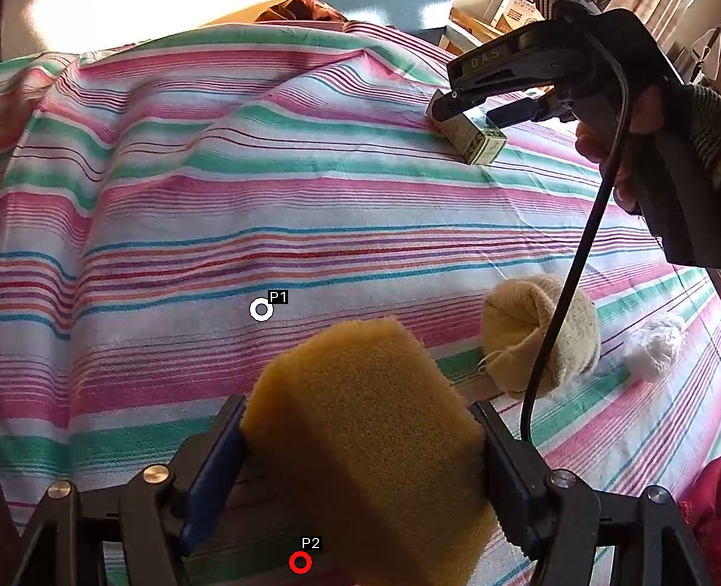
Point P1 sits 14.0 cm from the camera.
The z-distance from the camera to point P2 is 9.1 cm.
